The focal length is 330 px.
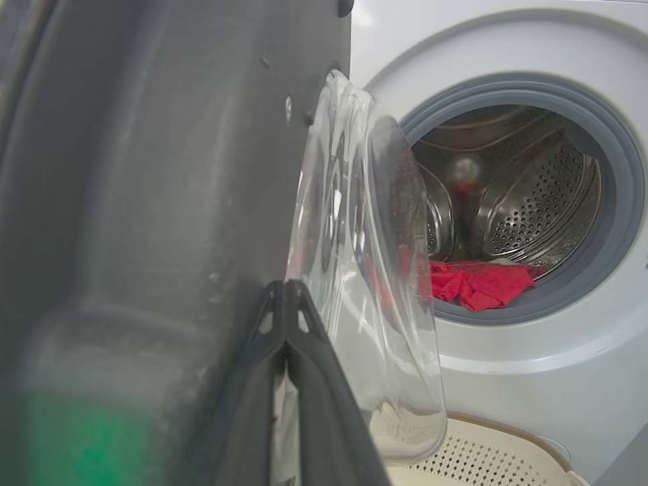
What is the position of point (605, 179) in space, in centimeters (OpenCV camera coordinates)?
(32.6, -7.4, 41.1)

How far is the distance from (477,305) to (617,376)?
189mm

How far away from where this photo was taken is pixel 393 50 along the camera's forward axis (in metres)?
0.403

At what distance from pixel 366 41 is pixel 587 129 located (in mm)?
262

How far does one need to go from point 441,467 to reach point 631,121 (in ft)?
1.840

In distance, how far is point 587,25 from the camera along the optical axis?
1.129 ft

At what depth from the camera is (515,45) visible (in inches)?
14.65

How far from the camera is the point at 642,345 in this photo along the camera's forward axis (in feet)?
1.416

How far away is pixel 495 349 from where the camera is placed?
511 millimetres

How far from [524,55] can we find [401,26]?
5.32 inches

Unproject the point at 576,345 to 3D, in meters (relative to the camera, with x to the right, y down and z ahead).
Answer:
(0.341, 0.139, 0.469)

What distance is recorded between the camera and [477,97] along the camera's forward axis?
0.405 m

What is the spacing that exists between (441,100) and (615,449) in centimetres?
54.5

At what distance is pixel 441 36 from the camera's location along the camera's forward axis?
389mm

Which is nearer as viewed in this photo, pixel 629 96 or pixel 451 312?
pixel 629 96

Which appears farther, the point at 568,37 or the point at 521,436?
the point at 521,436

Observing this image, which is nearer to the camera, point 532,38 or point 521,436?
point 532,38

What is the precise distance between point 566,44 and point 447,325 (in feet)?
1.226

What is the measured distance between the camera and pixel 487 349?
1.691 feet

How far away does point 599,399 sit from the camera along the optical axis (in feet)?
1.529

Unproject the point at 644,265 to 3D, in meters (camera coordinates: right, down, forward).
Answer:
(0.385, 0.027, 0.422)
